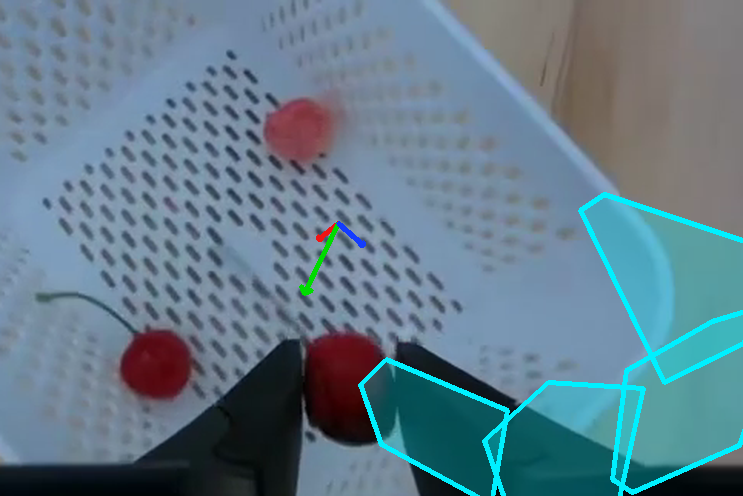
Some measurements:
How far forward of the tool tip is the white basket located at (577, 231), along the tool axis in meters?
0.027
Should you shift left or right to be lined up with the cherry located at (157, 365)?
left
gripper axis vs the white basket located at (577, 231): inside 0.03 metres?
Nope
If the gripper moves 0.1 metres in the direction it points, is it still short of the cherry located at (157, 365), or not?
Nope
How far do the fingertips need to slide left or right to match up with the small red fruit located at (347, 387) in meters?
0.002 to the left
